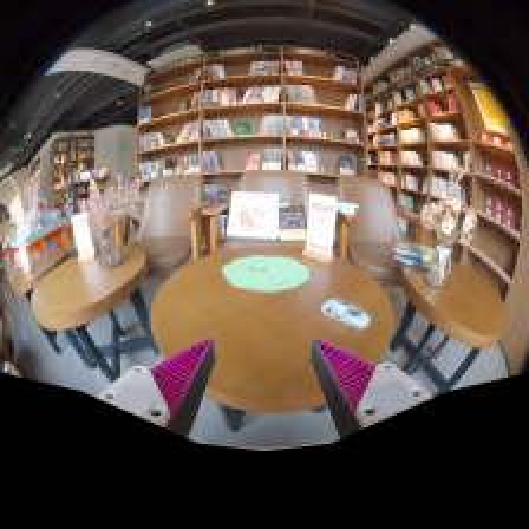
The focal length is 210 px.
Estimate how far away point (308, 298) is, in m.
0.49
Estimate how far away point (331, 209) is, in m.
0.61
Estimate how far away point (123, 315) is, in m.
1.14
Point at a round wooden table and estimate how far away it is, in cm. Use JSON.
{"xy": [237, 331], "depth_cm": 38.2}
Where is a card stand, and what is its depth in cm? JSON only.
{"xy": [322, 227], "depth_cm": 65.9}
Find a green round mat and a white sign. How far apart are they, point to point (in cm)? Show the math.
Green round mat: pixel (265, 275), depth ≈ 59.1 cm
White sign: pixel (253, 218), depth ≈ 122.1 cm
Difference across the image ≈ 31.2 cm
Depth difference = 122.1 - 59.1 = 63.0 cm
Distance = √(difference across the image² + depth difference²) = √(31.2² + 63.0²) = 70.3 cm
